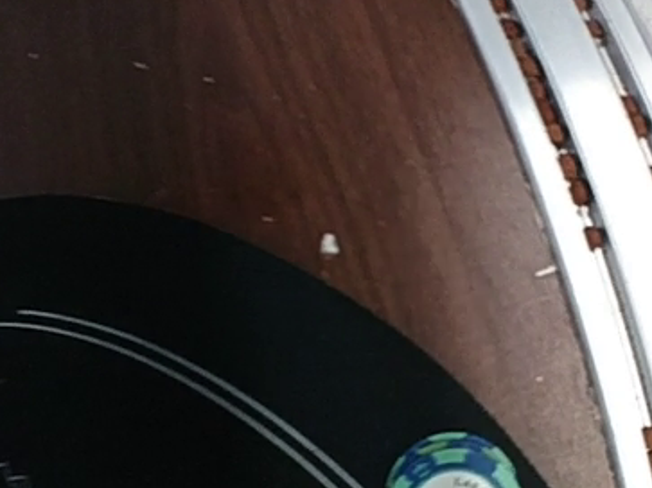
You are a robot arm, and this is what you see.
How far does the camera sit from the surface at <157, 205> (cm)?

About 20.7 cm

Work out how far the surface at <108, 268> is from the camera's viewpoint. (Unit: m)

About 0.204 m

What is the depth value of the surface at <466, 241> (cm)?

About 18.4 cm

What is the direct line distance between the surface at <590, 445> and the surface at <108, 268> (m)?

About 0.170 m

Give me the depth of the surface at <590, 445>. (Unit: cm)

About 16.5 cm

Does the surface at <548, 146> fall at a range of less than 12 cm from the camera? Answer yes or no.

No

